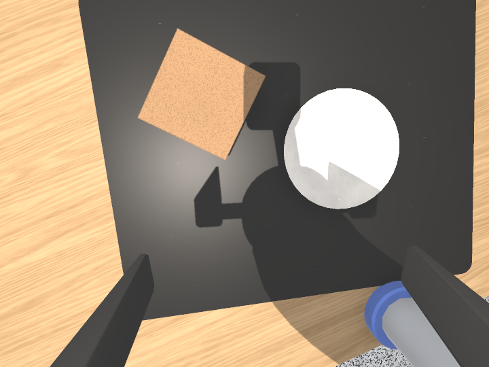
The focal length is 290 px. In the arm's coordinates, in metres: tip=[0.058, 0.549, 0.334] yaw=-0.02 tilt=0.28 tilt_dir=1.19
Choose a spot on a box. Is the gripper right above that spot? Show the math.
Box: at (201, 95)
Spot straight below the gripper: (235, 182)
Error right in the image ≈ -0.034 m
Error up in the image ≈ 0.095 m
Image right, in the arm's axes = (cos(yaw), sin(yaw)) = (cos(-0.02), sin(-0.02)) = (1.000, -0.020)
Image up, in the arm's axes = (-sin(yaw), cos(yaw)) = (0.020, 1.000)
Move = error right × image right + error up × image up = -0.034 × (1.000, -0.020) + 0.095 × (0.020, 1.000) = (-0.032, 0.096) m
New position = tip + move = (0.058, 0.549) + (-0.032, 0.096) = (0.026, 0.645) m
Length of the move = √((-0.032)² + 0.096²) = 0.101 m
Lined up (within 0.02 m)? 0.101 ≥ 0.02, so no
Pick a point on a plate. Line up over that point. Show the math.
Plate: at (341, 148)
Spot straight below the gripper: (235, 182)
Error right in the image ≈ 0.133 m
Error up in the image ≈ 0.037 m
Image right, in the arm's axes = (cos(yaw), sin(yaw)) = (cos(-0.02), sin(-0.02)) = (1.000, -0.020)
Image up, in the arm's axes = (-sin(yaw), cos(yaw)) = (0.020, 1.000)
Move = error right × image right + error up × image up = 0.133 × (1.000, -0.020) + 0.037 × (0.020, 1.000) = (0.134, 0.034) m
New position = tip + move = (0.058, 0.549) + (0.134, 0.034) = (0.192, 0.583) m
Length of the move = √(0.134² + 0.034²) = 0.138 m
Already lined up (within 0.02 m)? 0.138 ≥ 0.02, so no
